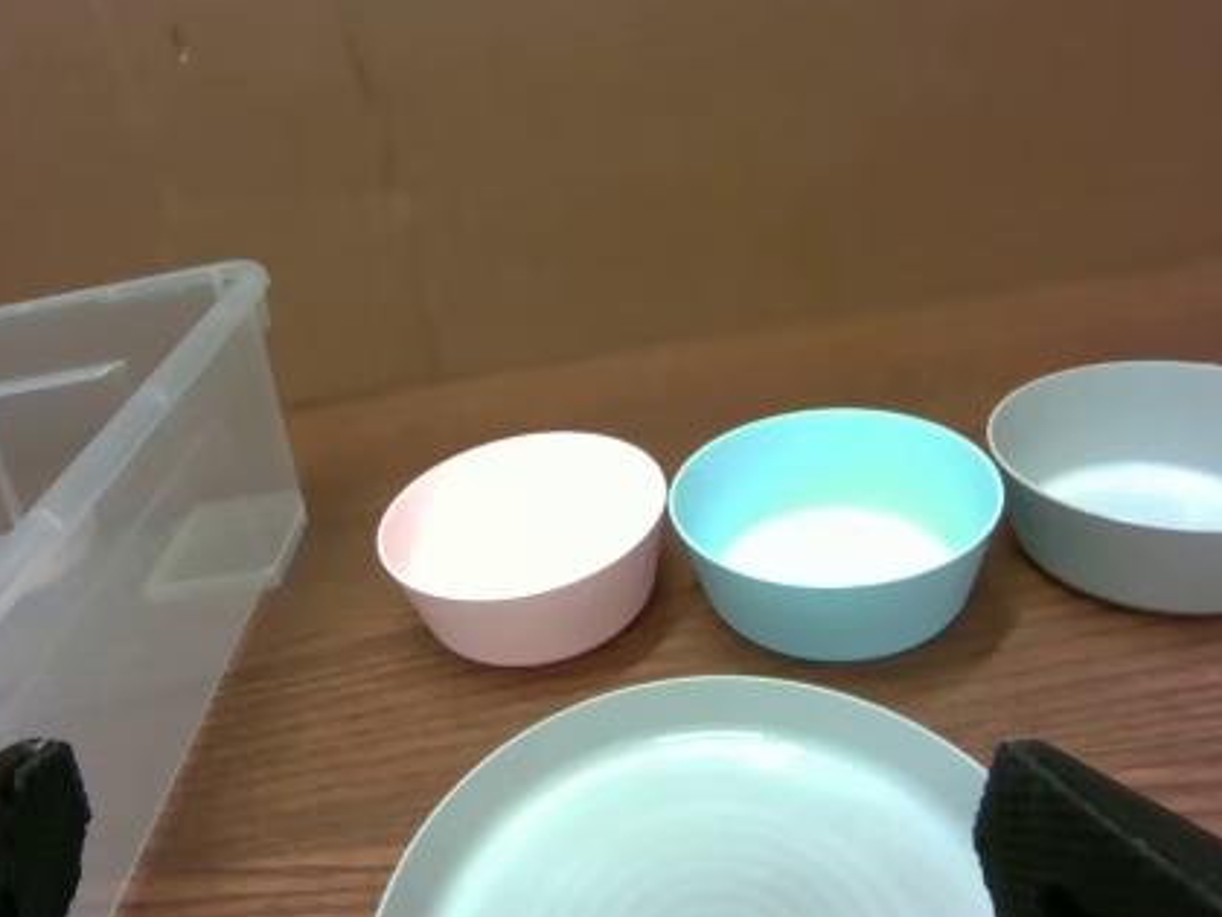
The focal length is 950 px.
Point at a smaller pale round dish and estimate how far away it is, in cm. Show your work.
Location: (522, 528)
Endpoints: (415, 606), (665, 481)
Apparent span = √((665 - 415)² + (606 - 481)²) = 280 px
Real span ≈ 11.8 cm
Depth = focal length · real span / apparent span = 950 · 11.8 / 280 = 40.0 cm
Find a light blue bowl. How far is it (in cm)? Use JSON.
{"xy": [839, 502], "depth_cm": 40.5}
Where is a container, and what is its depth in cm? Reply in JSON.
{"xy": [1197, 473], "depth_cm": 39.1}
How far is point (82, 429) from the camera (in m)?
0.49
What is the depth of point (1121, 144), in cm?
55.6
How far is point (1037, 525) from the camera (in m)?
0.35
